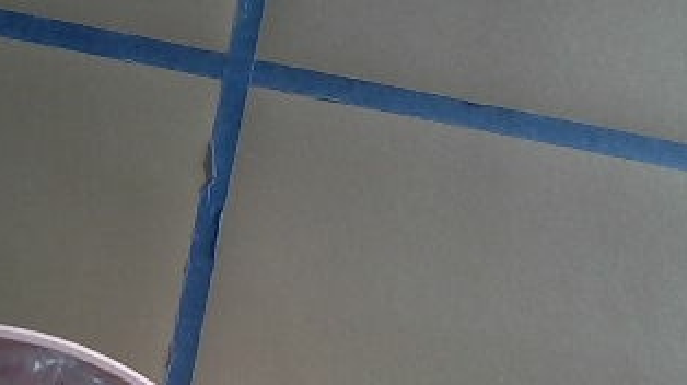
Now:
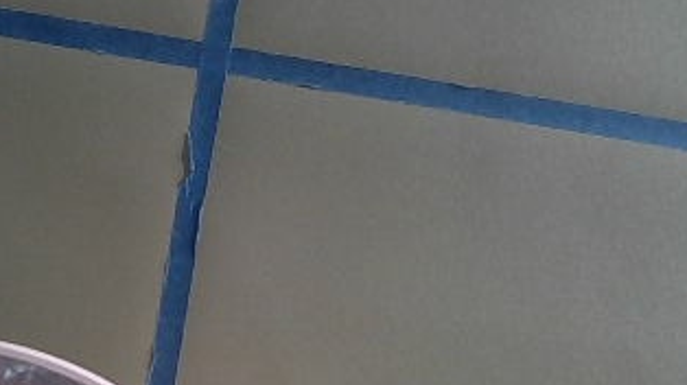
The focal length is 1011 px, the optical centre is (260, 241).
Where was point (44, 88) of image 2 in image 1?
[74, 94]
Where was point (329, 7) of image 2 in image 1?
[349, 24]
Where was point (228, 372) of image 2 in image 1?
[243, 374]
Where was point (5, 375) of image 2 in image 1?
[34, 366]
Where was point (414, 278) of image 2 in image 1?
[425, 287]
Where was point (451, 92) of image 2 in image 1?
[465, 109]
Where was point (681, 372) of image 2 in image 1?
out of view
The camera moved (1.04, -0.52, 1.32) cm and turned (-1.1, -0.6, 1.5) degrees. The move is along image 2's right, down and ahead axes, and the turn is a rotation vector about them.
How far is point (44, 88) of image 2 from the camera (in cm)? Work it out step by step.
In image 1: (74, 94)
Lens distortion: small
Without the rotation = (74, 94) rotated by (1.1, 0.6, -1.5) degrees = (80, 79)
Parallax in x = 80 - 44 = 36 px
Pixels from centre = 80 - 260 = -180 px
Depth = (focal length · move right - pixels from centre · move ahead) / parallax = (1011 · 1.04 - (-180) · 1.32) / 36 = (1051.44 - (-237.6)) / 36 = 1289.04 / 36 = 35.8 cm
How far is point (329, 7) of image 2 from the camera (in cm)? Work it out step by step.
In image 1: (349, 24)
Lens distortion: small
Without the rotation = (349, 24) rotated by (1.1, 0.6, -1.5) degrees = (354, 1)
Parallax in x = 354 - 329 = 25 px
Pixels from centre = 354 - 260 = 94 px
Depth = (focal length · move right - pixels from centre · move ahead) / parallax = (1011 · 1.04 - 94 · 1.32) / 25 = (1051.44 - 124.08) / 25 = 927.36 / 25 = 37.1 cm
